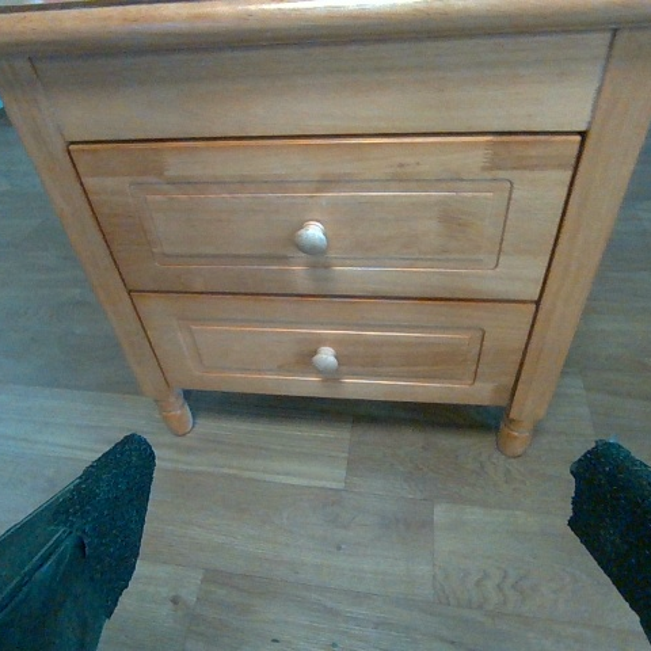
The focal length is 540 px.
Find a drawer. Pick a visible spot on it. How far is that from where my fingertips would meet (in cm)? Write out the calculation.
Where the fingertips would meet: pixel (352, 453), depth ≈ 10.0 cm
Drawer: pixel (422, 351), depth ≈ 52.2 cm
Ahead = object depth − fingertip depth = 52.2 − 10.0 = 42.2 cm
Right of the fingertips ≈ 10.1 cm
Down from the fingertips ≈ -0.4 cm
Total distance = √(ahead² + right² + down²) = √(42.2² + 10.1² + (-0.4)²) = 43.4 cm
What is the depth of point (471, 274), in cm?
44.5
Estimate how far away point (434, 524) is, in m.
0.595
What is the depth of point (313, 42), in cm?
33.2
